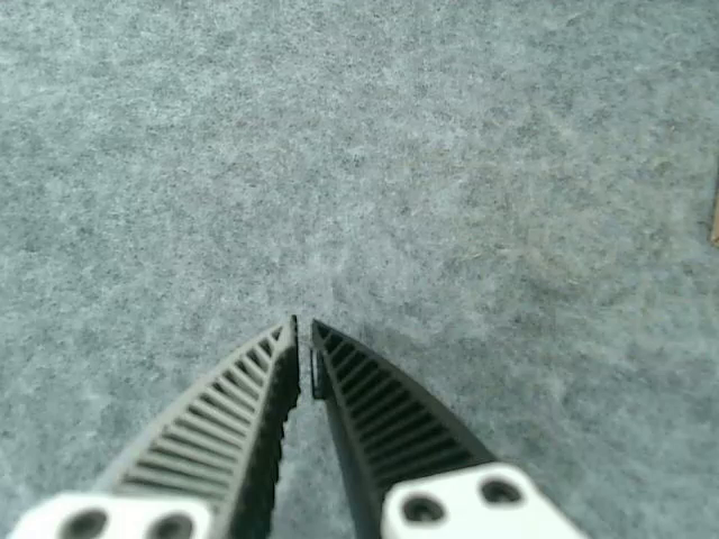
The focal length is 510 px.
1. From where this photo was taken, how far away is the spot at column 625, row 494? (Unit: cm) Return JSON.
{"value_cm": 14.5}
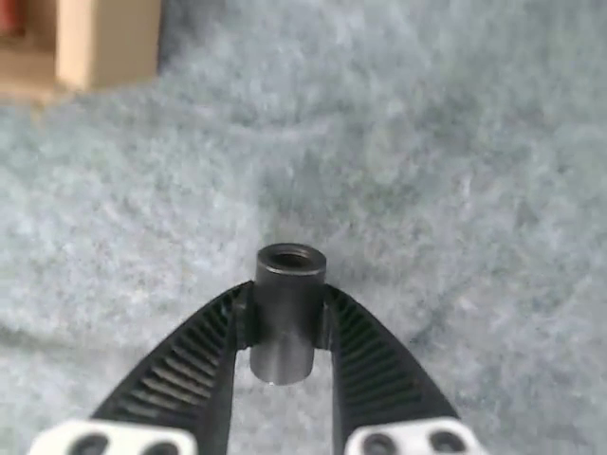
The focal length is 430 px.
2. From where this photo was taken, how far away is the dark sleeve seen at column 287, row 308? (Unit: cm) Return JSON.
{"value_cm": 11.1}
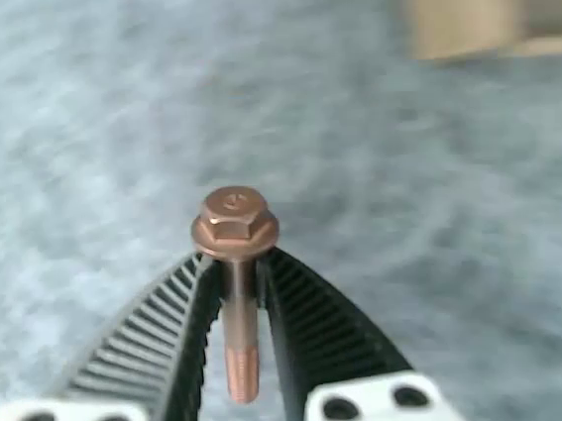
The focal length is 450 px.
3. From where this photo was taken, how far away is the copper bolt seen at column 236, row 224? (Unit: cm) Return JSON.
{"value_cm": 10.8}
